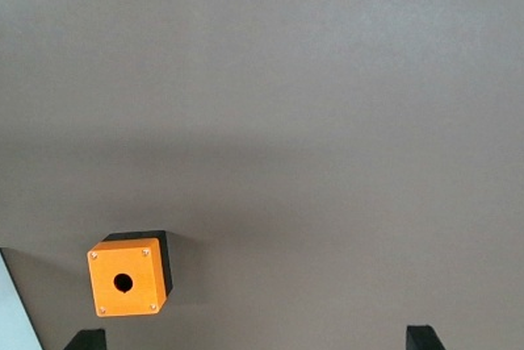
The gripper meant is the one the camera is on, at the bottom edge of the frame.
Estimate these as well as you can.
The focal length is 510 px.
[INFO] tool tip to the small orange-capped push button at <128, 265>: 429 millimetres
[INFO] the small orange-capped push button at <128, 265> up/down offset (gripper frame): 111 millimetres down
